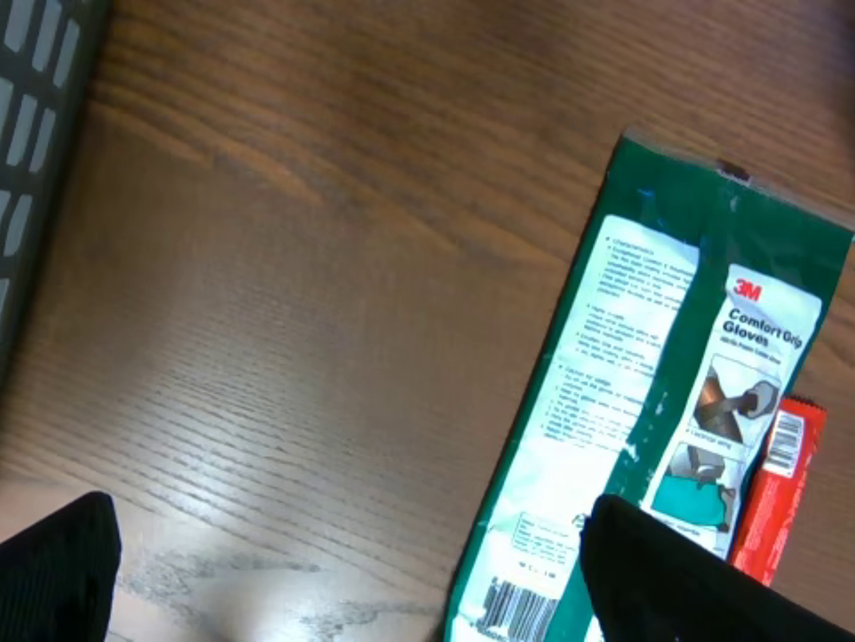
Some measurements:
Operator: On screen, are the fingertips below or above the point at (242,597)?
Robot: Above
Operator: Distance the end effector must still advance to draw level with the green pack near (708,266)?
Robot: Approximately 20.3 centimetres
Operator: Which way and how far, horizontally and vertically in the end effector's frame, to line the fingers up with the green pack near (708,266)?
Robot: Right: 18.3 centimetres, down: 3.1 centimetres
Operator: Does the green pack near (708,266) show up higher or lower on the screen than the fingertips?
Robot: Higher
